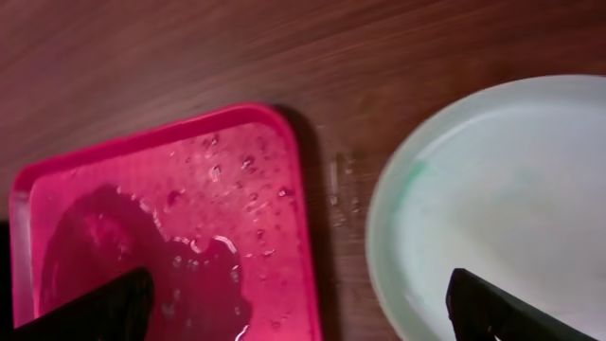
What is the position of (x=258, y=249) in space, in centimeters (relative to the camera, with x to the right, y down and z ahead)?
(-3.5, 6.8, 25.9)

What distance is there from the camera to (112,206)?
1.087 feet

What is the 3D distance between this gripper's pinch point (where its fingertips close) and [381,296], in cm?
12.5

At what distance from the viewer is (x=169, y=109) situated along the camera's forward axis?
1.010ft

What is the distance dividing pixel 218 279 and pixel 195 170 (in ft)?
0.333

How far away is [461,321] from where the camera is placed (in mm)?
87

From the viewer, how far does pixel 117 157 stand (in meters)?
0.330

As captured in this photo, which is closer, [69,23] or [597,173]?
[597,173]

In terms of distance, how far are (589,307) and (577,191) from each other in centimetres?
6.5

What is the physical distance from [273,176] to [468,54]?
16.7 centimetres

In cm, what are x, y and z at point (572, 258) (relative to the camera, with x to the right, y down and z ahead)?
(15.7, 5.1, 17.5)

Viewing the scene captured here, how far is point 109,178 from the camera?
13.15 inches

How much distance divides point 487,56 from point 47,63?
1.628 feet

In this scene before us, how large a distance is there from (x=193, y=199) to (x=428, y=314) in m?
0.215

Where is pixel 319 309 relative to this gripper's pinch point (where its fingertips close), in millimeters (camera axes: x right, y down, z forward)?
(15, 73, 141)

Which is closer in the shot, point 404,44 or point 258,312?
point 404,44

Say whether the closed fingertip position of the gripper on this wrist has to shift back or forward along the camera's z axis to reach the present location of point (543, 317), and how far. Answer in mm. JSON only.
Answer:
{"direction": "back", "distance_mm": 31}

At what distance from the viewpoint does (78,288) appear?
1.144 ft

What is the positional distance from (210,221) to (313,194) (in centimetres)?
10.2

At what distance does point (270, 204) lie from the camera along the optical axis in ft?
0.841

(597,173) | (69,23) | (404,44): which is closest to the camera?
(597,173)

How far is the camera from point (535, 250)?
182mm

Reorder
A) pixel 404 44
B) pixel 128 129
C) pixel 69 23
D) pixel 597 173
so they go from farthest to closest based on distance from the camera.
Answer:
pixel 69 23, pixel 128 129, pixel 404 44, pixel 597 173

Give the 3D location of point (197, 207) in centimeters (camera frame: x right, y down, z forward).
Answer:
(-9.6, 3.6, 28.5)

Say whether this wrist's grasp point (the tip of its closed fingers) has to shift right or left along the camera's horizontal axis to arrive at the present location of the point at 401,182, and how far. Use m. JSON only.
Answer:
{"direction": "right", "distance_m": 0.066}

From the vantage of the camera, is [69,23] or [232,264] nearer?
[232,264]

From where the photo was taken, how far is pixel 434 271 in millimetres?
202
